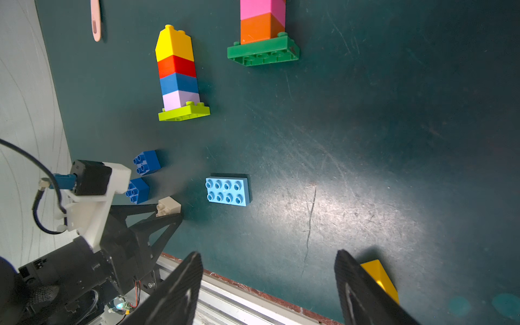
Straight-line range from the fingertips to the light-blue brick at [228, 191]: 0.15 meters.
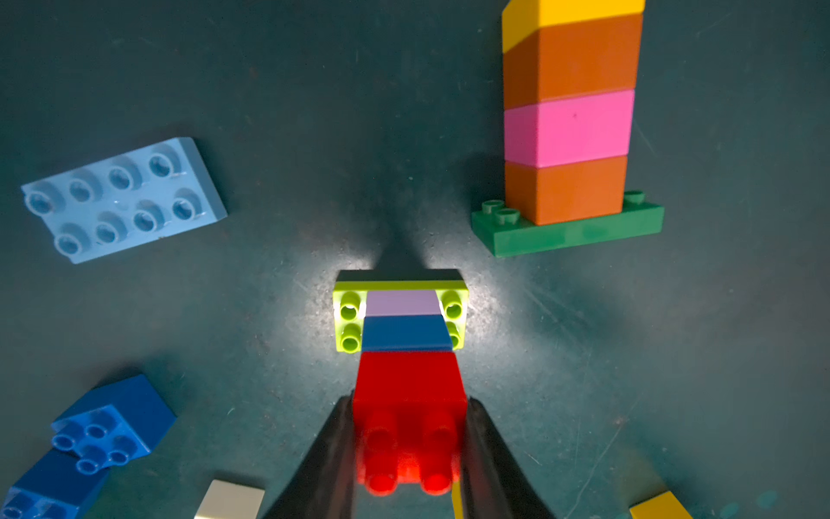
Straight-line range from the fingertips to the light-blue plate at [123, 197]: 0.13 meters.
